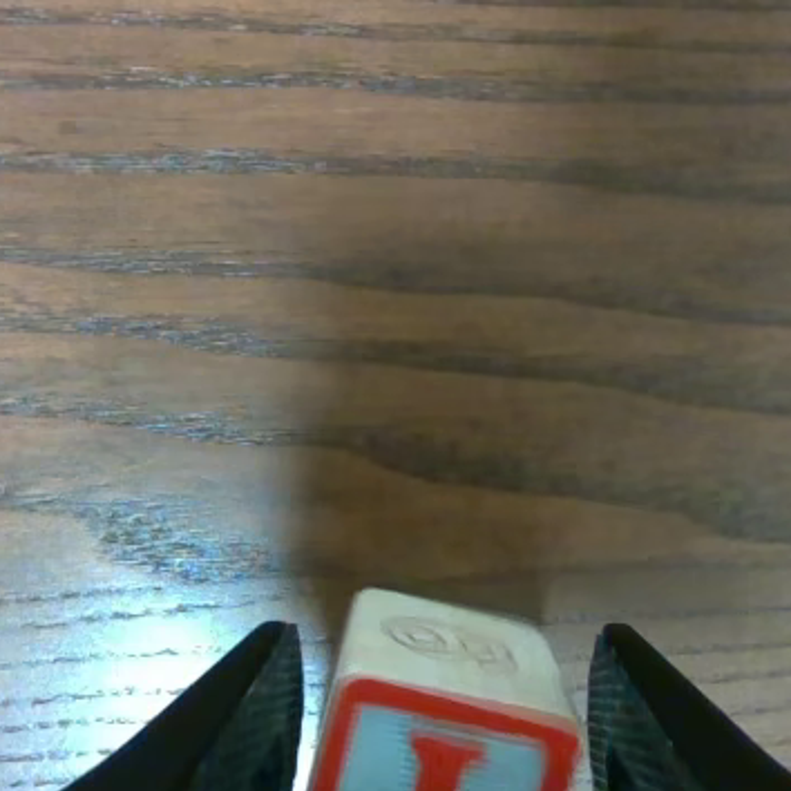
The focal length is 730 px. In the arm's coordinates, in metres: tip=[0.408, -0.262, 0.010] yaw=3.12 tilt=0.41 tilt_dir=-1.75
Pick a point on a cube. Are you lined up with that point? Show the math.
Cube: at (450, 718)
Where the gripper would land: (432, 660)
Offset right in the image ~ 0.001 m
Offset up in the image ~ -0.003 m
Image right, in the arm's axes = (cos(yaw), sin(yaw)) = (cos(3.12), sin(3.12)) = (-1.000, 0.022)
Image up, in the arm's axes = (-sin(yaw), cos(yaw)) = (-0.022, -1.000)
Move = offset right * image right + offset up * image up = 0.001 * (-1.000, 0.022) + (-0.003) * (-0.022, -1.000) = (-0.001, 0.003) m
New position = tip + move = (0.408, -0.262) + (-0.001, 0.003) = (0.407, -0.259) m
Length of the move = sqrt((-0.001)**2 + 0.003**2) = 0.003 m
Lined up (within 0.02 m)? 0.003 < 0.02, so yes
